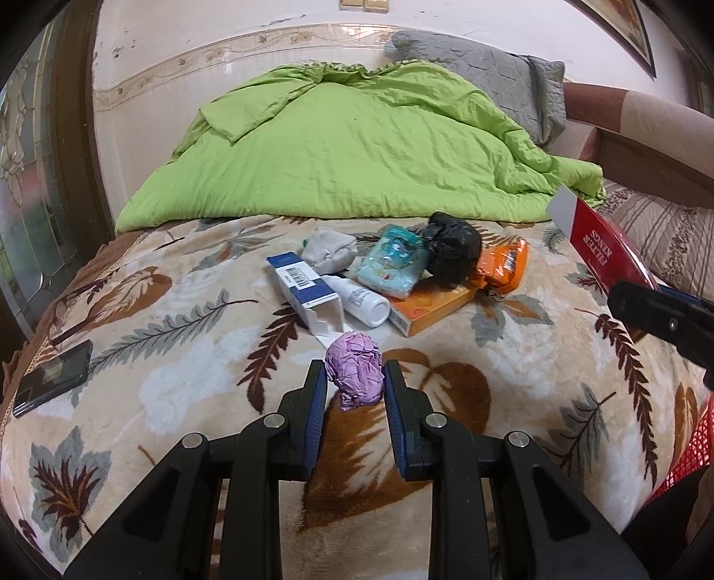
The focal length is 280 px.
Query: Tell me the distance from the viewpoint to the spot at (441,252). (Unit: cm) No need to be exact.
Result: Approximately 22 cm.
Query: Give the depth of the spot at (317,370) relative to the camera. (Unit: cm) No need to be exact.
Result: Approximately 11 cm.
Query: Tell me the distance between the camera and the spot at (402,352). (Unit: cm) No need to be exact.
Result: Approximately 23 cm.
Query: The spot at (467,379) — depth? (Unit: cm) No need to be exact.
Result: Approximately 20 cm.
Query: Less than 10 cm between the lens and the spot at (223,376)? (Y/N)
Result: N.
